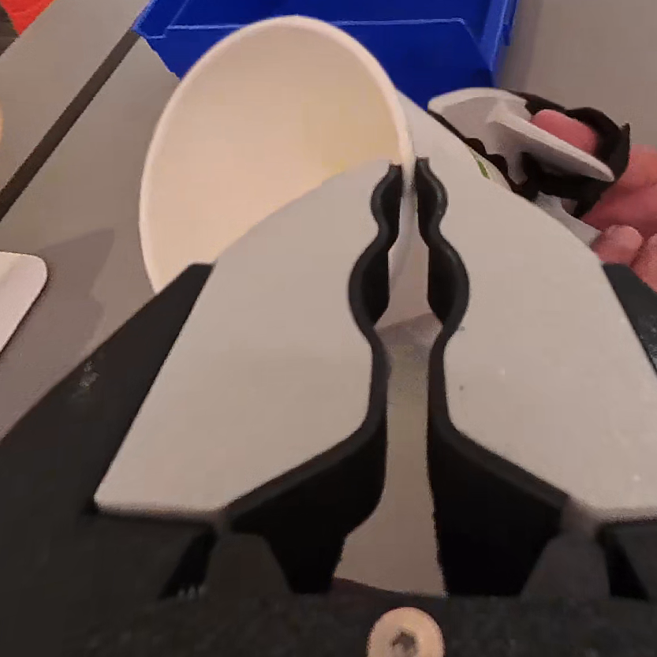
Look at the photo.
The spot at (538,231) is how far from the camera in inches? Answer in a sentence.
The spot at (538,231) has a depth from the camera of 3.8 in.
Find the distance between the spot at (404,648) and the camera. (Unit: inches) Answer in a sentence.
Measured from the camera, the spot at (404,648) is 2.3 in away.
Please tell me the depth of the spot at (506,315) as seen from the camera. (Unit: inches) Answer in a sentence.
Relative to the camera, the spot at (506,315) sits at a depth of 3.3 in.
